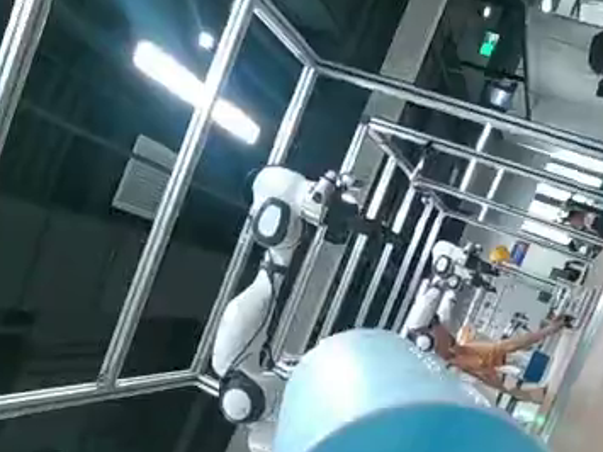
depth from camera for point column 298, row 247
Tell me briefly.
It's about 5 feet away.
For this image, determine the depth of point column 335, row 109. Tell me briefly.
20 feet, roughly.
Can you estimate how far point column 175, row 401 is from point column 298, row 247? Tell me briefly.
That's roughly 14 feet.
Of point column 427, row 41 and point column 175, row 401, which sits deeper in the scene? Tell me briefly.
Farther: point column 427, row 41
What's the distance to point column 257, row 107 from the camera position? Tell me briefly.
It's 17 feet away.
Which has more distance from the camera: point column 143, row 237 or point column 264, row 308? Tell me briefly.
The farther one is point column 143, row 237.
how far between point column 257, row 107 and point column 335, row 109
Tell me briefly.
Estimated: 4 feet.
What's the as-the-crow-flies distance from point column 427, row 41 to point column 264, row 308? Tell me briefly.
The distance is about 18 feet.
